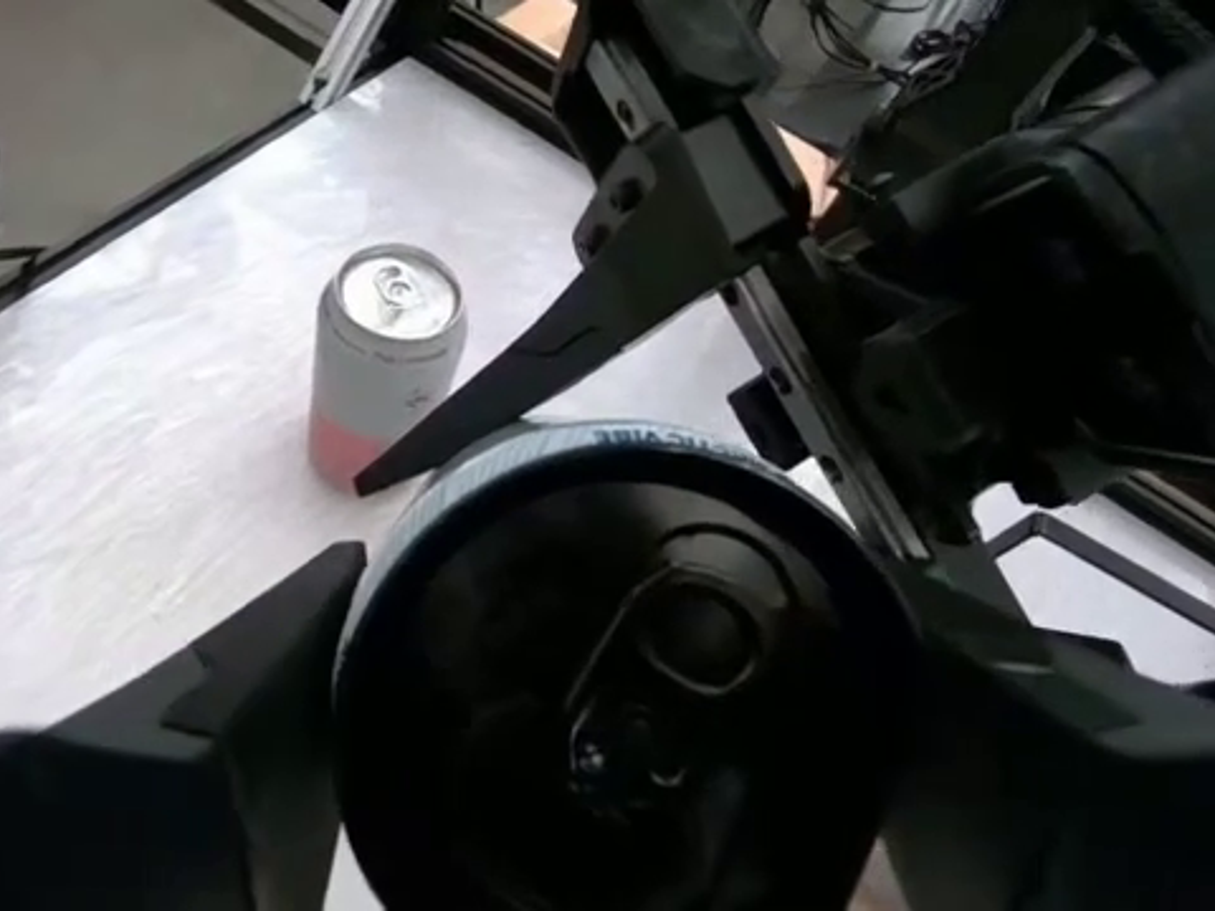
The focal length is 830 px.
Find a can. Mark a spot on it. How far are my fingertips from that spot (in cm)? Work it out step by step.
Where the fingertips would meet: pixel (592, 597), depth ~ 10.9 cm
Can: pixel (391, 325), depth ~ 34.0 cm
Ahead = object depth - fingertip depth = 34.0 - 10.9 = 23.1 cm
Right of the fingertips ~ -6.0 cm
Down from the fingertips ~ -7.2 cm
Total distance = sqrt(ahead**2 + right**2 + down**2) = sqrt(23.1**2 + (-6.0)**2 + (-7.2)**2) = 24.9 cm
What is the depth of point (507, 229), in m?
0.57
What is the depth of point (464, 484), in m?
0.08
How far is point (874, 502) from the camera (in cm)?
15.8
